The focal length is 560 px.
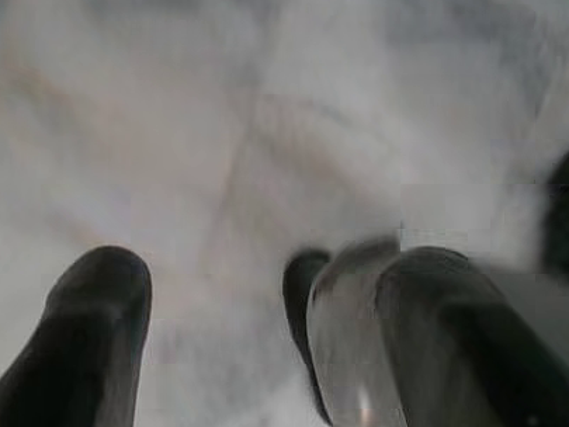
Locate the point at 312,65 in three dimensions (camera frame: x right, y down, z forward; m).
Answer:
(0.026, -0.143, 0.570)

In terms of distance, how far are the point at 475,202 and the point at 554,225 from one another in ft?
0.27

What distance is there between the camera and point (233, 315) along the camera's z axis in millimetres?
579

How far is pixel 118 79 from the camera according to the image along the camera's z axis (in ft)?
1.82

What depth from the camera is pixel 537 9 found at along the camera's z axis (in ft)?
1.91

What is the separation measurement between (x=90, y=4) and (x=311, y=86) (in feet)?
0.75

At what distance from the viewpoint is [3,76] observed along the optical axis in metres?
0.55

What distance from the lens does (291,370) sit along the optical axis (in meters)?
0.59

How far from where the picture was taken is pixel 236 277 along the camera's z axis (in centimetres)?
57.8

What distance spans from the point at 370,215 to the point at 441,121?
0.378ft

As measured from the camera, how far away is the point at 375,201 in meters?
0.59

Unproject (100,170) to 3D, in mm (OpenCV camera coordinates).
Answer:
(-186, -43, 562)

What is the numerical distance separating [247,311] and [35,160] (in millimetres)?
266

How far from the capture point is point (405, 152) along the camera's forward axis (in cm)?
58.8

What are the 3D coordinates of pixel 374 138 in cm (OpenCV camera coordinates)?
(8.8, -7.3, 58.4)

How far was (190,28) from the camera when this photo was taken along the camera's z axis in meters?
0.56

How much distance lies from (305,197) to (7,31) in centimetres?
33.7

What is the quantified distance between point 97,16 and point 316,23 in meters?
0.21
